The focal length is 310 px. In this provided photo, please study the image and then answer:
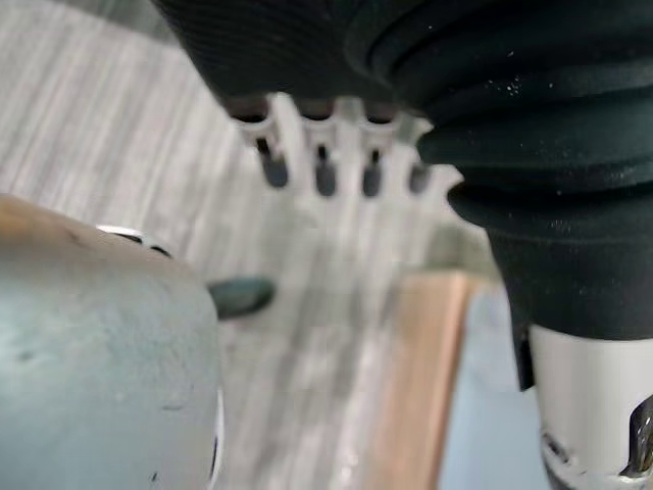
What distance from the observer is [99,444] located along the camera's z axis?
0.094m

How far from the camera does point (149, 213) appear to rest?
0.518 meters

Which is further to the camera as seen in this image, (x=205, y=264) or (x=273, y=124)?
(x=205, y=264)

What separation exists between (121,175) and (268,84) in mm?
550

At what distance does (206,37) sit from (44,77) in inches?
25.97

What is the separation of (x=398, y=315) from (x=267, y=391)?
28.3 cm

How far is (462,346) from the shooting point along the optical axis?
453 millimetres

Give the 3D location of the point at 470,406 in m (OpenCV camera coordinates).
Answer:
(0.175, 0.199, 0.401)

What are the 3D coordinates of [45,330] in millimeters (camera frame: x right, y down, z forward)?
(-86, 23, 91)

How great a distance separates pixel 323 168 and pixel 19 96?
2.060 feet

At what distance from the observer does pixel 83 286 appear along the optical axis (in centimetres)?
10.4

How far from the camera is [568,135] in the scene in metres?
0.047

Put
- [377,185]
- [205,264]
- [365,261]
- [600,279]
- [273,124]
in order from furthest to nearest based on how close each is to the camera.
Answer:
1. [365,261]
2. [205,264]
3. [377,185]
4. [273,124]
5. [600,279]

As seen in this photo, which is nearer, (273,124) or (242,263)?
(273,124)

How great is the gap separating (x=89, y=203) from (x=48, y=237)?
494 millimetres

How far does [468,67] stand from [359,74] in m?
0.033

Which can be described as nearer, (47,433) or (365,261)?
(47,433)

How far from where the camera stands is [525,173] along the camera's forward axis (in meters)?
0.059

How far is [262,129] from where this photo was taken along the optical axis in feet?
0.419

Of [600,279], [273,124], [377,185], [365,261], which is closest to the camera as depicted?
[600,279]

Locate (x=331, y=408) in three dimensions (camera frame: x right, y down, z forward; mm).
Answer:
(-9, 288, 574)

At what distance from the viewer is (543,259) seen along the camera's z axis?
0.066 meters

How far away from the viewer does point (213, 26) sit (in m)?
0.068
